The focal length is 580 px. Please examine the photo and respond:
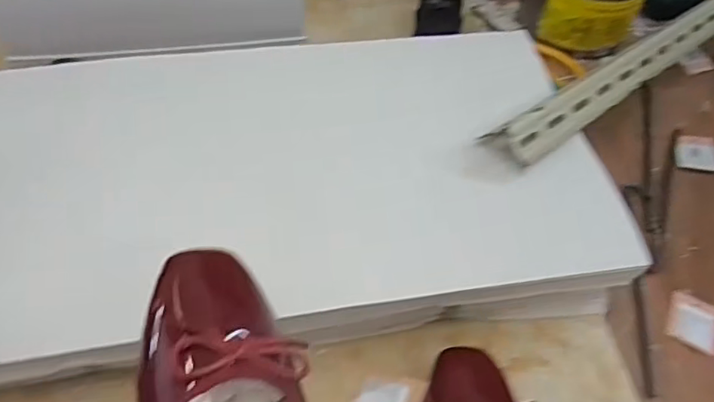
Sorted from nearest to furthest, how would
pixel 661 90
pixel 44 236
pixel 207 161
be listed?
pixel 44 236 → pixel 207 161 → pixel 661 90

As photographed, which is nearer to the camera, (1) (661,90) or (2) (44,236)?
(2) (44,236)

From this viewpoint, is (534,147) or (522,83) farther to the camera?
(522,83)

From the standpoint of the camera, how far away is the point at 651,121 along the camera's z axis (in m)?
0.640

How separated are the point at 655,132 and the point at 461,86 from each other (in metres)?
0.260

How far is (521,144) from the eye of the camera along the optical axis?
447 mm

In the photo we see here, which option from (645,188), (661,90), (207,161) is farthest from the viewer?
(661,90)

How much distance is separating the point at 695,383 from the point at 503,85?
0.292 m

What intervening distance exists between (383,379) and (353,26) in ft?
1.332

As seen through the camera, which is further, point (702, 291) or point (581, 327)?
point (702, 291)

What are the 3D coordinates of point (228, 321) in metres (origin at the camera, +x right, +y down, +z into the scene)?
(-0.068, 0.063, 0.314)

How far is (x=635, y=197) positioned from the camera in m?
0.573

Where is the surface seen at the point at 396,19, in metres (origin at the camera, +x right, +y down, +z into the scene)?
(0.046, -0.209, 0.652)

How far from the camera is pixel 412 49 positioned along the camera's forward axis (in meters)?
0.535

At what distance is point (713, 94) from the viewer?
0.675 m

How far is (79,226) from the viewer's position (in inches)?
18.45

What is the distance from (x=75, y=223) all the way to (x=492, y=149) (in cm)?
33.7

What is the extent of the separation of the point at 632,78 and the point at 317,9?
37.8 centimetres

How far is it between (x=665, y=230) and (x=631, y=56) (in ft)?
0.559

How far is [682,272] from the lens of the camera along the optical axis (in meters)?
0.537

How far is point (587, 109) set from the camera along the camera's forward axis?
493 millimetres

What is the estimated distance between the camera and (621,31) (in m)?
0.665

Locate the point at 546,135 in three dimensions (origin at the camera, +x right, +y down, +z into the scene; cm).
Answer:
(15.3, -5.4, 46.3)
